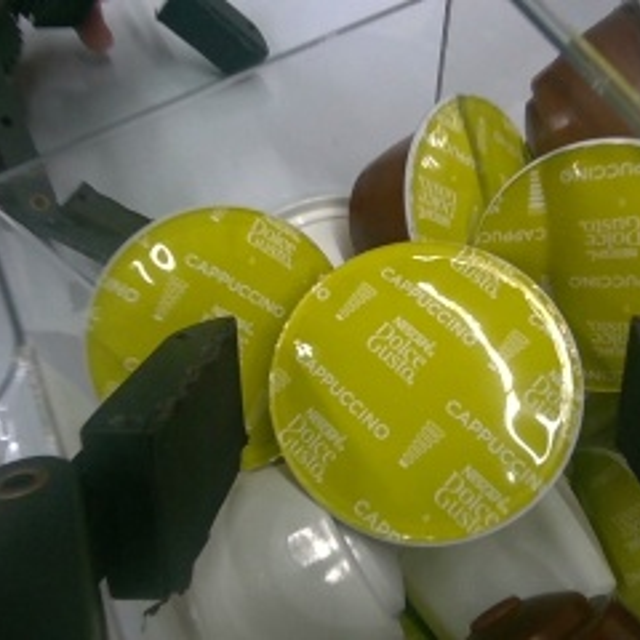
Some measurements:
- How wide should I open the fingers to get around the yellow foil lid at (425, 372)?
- I'd estimate 5.2 centimeters.
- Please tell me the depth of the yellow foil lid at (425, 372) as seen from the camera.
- 9.8 centimeters or so.
